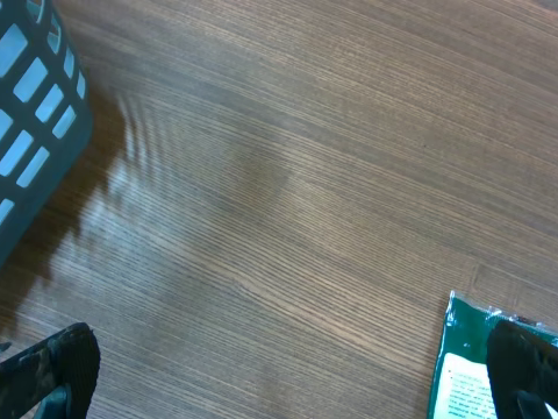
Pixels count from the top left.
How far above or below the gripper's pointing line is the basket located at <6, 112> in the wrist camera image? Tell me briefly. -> Move 3.4 centimeters up.
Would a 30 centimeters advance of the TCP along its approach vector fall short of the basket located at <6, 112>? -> Nope
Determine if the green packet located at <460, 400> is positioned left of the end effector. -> Nope
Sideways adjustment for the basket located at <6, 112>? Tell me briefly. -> About 14.3 centimeters to the left.
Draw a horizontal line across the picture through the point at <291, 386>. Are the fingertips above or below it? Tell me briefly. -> The fingertips appear above the point at <291, 386> in the picture.
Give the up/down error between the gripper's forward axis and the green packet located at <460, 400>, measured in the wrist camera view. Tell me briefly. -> About 15.9 centimeters down.
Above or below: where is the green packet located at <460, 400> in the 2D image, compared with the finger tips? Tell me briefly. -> In the 2D image, the green packet located at <460, 400> is below the finger tips.
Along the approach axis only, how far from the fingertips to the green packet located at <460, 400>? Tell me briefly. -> The green packet located at <460, 400>: 10.4 centimeters.
